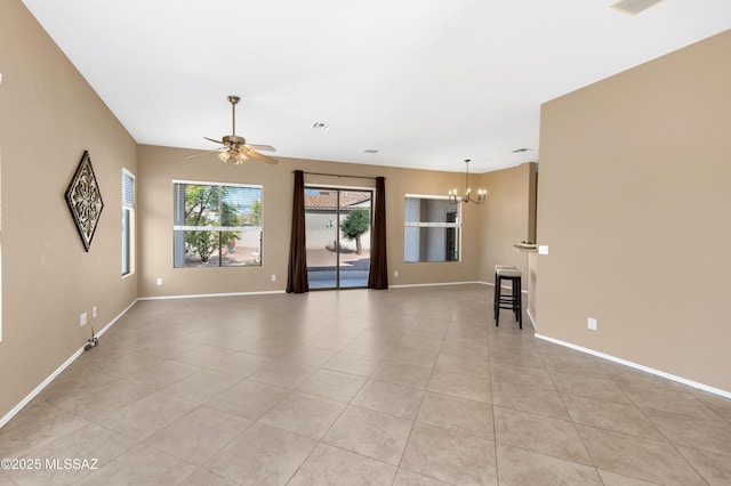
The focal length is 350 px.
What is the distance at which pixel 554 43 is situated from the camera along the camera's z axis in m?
2.87

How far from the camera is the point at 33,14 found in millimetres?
2529

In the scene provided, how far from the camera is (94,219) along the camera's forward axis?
149 inches

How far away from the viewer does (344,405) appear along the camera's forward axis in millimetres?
2549

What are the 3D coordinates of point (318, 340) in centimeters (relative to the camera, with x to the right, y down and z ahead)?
(-56, 114, 408)

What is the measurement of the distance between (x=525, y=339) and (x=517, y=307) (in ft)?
2.67

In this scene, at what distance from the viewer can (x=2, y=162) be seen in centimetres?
221

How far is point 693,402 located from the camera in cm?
263

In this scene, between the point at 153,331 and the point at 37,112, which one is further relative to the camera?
the point at 153,331

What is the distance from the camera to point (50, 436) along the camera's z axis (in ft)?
6.92

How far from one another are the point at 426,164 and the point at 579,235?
444 centimetres

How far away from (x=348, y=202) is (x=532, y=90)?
4.58 m

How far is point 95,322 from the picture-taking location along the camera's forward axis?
3.95m

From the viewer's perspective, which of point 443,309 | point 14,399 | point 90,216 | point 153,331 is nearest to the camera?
point 14,399

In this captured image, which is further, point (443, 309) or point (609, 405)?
point (443, 309)

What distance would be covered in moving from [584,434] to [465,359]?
4.43 feet

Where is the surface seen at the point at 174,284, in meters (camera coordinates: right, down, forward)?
(-3.52, 0.77, 6.41)

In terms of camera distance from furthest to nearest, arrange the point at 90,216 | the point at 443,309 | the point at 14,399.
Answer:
the point at 443,309, the point at 90,216, the point at 14,399

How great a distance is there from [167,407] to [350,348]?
181cm

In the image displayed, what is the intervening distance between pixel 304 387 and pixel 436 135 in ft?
13.9

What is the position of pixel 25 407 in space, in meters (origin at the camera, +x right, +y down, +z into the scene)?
(-2.37, 1.15, 2.43)

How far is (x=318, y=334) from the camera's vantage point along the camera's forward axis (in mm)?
4309
